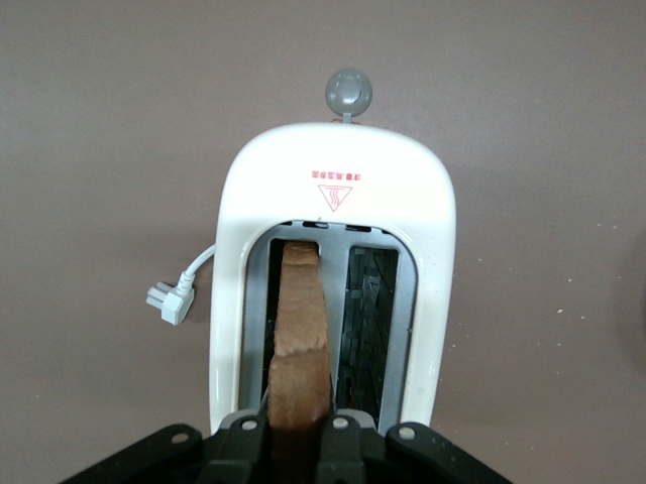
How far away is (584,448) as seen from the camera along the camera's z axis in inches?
15.16

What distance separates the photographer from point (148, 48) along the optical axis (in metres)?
0.338

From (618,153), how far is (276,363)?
36.6 centimetres

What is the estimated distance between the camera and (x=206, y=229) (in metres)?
0.362

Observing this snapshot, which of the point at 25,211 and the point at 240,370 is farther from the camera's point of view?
the point at 25,211

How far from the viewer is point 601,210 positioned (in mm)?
348

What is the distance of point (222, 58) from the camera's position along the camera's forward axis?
1.107 feet

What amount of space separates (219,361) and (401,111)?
0.254 meters

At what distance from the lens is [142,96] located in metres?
0.344

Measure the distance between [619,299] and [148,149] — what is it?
45.4 cm

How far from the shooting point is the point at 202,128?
347mm

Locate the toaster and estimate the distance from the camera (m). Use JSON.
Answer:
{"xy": [333, 192], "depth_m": 0.192}

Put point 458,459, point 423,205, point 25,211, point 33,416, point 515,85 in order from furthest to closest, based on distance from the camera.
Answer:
point 33,416
point 25,211
point 515,85
point 423,205
point 458,459

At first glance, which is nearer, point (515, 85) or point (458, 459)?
point (458, 459)

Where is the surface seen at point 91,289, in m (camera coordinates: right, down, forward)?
(-0.227, 0.042, 0.375)

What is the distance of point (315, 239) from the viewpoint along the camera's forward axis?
20.1 centimetres

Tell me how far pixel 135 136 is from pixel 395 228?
27.3 centimetres

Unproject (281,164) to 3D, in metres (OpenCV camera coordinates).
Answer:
(-0.022, -0.040, 0.191)
